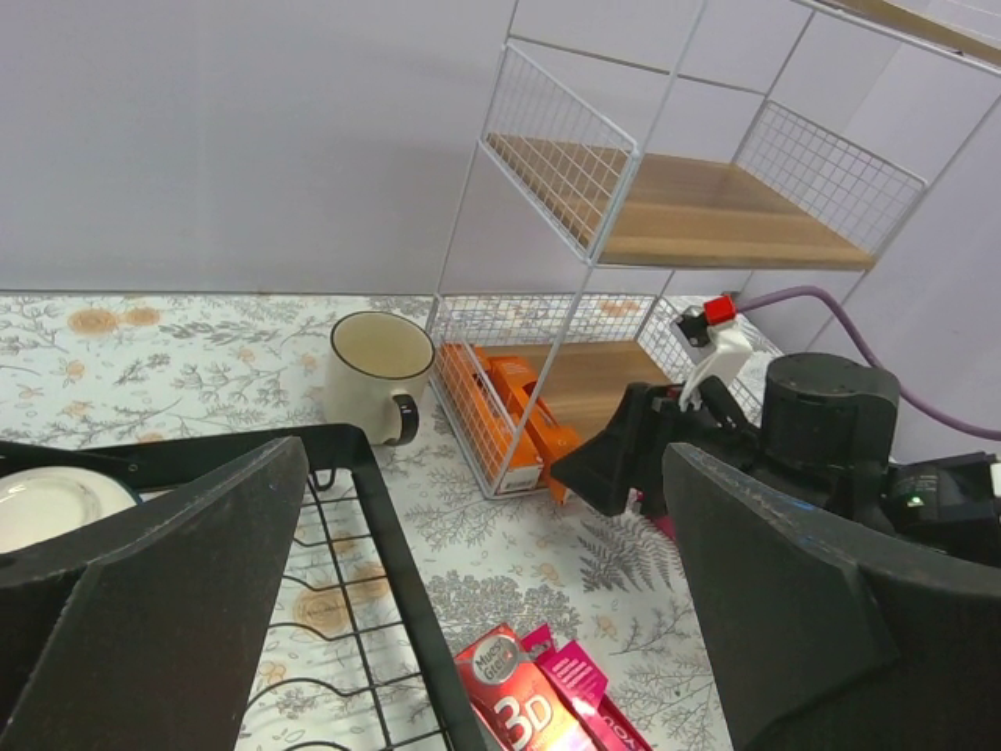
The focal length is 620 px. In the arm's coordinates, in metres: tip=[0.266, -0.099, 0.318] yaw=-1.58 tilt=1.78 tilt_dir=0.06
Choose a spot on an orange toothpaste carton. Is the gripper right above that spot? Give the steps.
Orange toothpaste carton: pixel (516, 703)
Spot straight below the gripper: below the picture
Error right in the picture ≈ 0.096 m
Error up in the picture ≈ 0.067 m
Picture right, in the arm's axes = (cos(yaw), sin(yaw)) = (cos(-1.58), sin(-1.58)) = (-0.009, -1.000)
Picture up, in the arm's axes = (-sin(yaw), cos(yaw)) = (1.000, -0.009)
Move = error right * picture right + error up * picture up = 0.096 * (-0.009, -1.000) + 0.067 * (1.000, -0.009) = (0.066, -0.097) m
Target = tip + move = (0.266, -0.099) + (0.066, -0.097) = (0.332, -0.196) m
Distance to move = sqrt(0.066^2 + (-0.097)^2) = 0.117 m
Lined up (within 0.02 m)? 0.117 >= 0.02, so no
